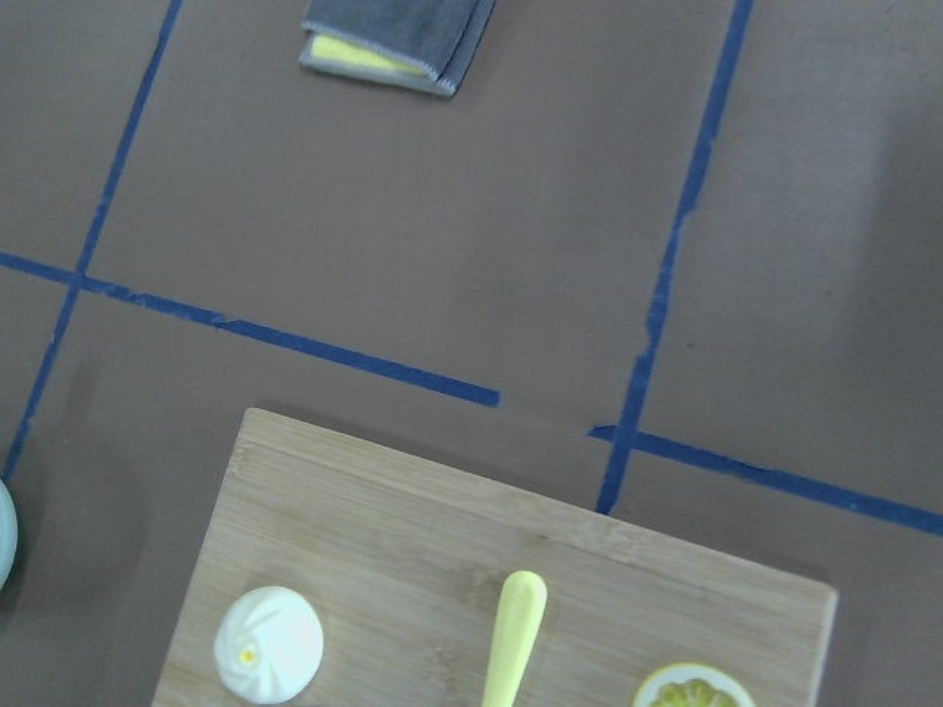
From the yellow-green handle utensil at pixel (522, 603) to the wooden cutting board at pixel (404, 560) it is 7.0 centimeters.
